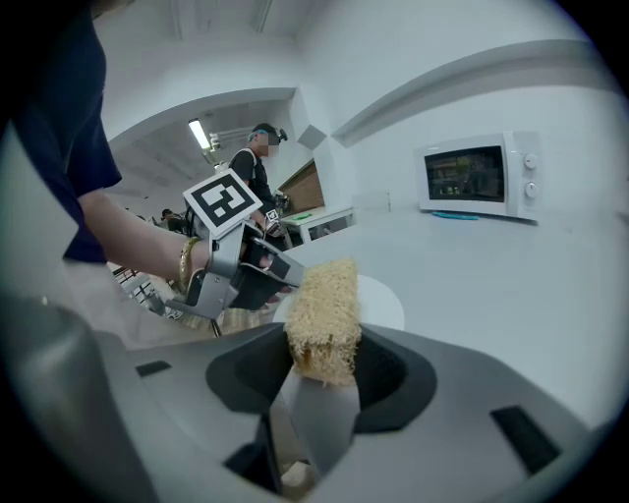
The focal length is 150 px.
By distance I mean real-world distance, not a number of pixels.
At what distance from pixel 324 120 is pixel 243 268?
1679mm

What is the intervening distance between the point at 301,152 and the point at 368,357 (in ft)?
8.169

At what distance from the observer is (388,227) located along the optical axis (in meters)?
0.455

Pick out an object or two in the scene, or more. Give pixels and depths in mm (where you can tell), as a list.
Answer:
- scrubber (322, 317): 90 mm
- plate (381, 303)

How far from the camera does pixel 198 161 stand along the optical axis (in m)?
3.190

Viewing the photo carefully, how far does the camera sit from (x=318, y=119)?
1175mm

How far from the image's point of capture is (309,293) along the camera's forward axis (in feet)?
0.339

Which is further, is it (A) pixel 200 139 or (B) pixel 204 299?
(A) pixel 200 139

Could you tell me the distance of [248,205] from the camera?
14.5 centimetres

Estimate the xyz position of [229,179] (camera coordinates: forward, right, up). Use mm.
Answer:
(141, -98, 79)

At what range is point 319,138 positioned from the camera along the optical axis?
1.323 meters

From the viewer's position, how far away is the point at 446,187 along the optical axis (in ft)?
1.281

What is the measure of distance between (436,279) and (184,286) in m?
0.319

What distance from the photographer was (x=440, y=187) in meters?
0.410

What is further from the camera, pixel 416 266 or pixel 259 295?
pixel 416 266

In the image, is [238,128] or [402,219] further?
[238,128]

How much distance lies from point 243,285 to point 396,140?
1275 mm

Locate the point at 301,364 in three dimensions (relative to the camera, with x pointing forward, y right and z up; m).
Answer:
(0.086, -0.011, -0.078)
